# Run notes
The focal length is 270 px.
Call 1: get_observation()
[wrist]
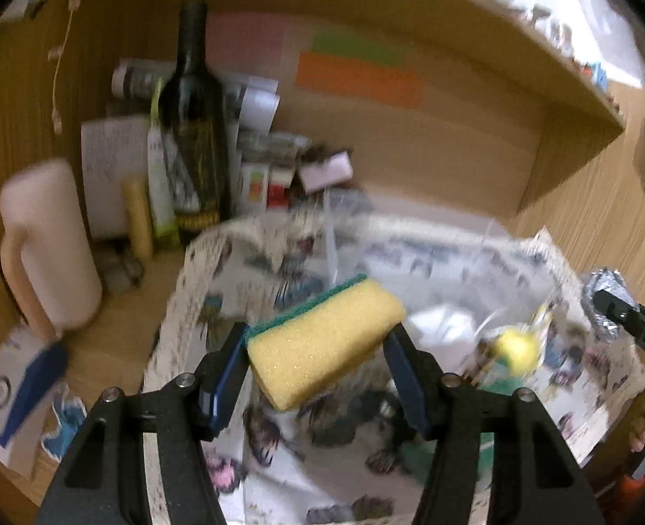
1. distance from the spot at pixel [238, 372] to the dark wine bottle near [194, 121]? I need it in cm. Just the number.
22.4
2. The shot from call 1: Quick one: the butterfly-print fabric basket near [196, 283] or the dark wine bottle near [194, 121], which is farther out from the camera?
butterfly-print fabric basket
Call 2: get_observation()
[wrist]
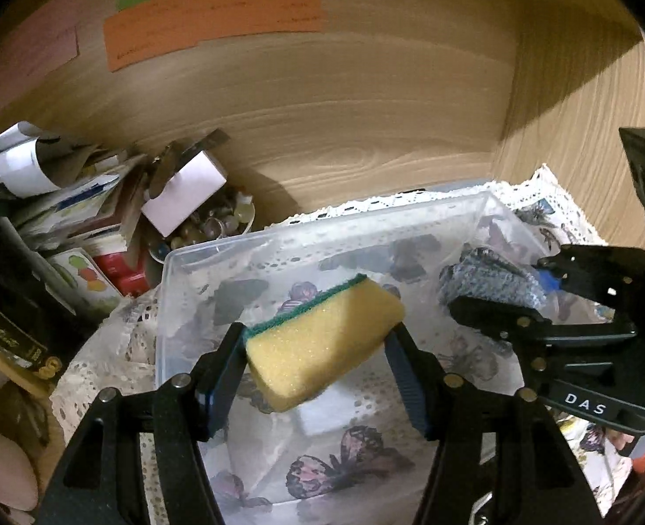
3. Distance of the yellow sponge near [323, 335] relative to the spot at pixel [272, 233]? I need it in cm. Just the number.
8.6
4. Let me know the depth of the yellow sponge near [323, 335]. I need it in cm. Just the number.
9.8
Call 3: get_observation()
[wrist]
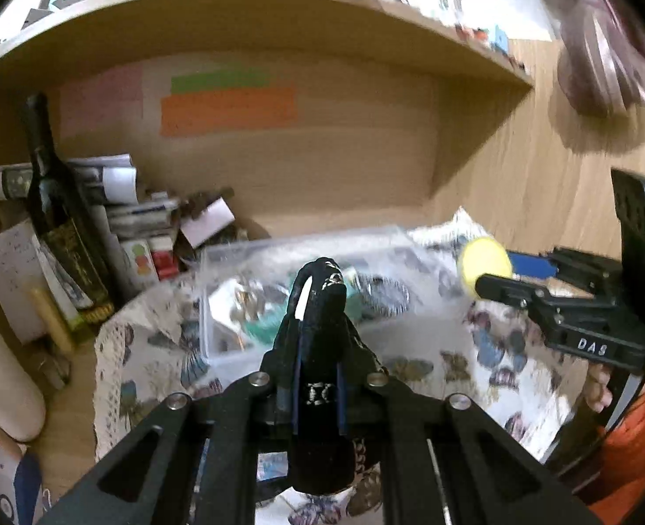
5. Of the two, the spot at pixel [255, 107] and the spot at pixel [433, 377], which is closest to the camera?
spot at pixel [433, 377]
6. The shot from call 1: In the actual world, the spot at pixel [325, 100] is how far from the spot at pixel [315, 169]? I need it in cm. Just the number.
12.5
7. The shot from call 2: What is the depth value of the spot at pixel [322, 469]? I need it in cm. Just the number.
13.0
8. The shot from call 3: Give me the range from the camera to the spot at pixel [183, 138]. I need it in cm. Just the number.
32.9
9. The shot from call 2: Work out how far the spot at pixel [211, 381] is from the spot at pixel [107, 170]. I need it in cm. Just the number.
19.9
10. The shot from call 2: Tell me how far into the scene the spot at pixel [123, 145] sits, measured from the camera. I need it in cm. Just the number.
19.7
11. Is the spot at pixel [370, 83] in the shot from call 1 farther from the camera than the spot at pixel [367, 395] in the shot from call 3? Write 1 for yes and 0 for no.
1
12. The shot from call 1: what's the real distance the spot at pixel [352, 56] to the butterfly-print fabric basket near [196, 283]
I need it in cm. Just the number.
38.8
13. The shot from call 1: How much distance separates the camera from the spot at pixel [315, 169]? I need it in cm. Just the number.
36.1
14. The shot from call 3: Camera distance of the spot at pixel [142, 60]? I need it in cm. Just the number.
23.2
